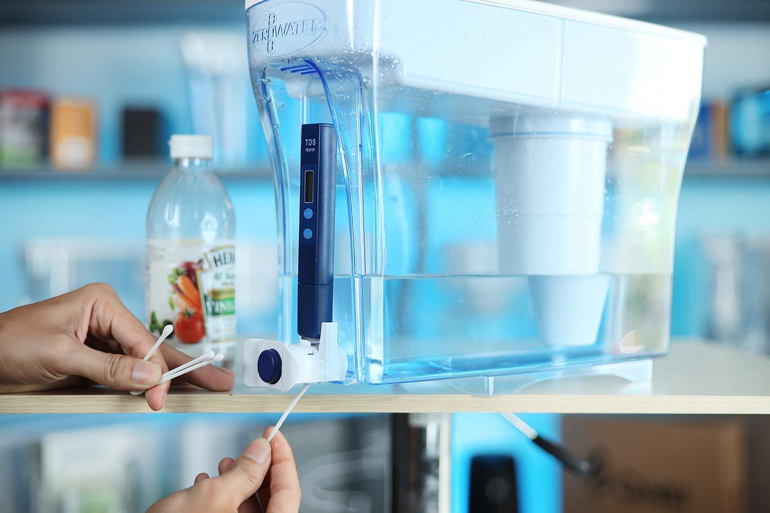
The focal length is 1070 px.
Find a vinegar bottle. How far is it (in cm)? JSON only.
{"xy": [192, 253], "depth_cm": 83.2}
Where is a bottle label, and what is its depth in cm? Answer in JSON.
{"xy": [192, 289], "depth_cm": 83.2}
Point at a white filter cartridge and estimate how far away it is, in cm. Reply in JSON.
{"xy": [554, 218], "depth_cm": 82.3}
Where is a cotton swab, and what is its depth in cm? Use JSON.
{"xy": [186, 368], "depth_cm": 76.1}
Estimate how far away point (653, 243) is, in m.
0.872
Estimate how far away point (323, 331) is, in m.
0.750
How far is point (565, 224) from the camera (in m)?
0.826
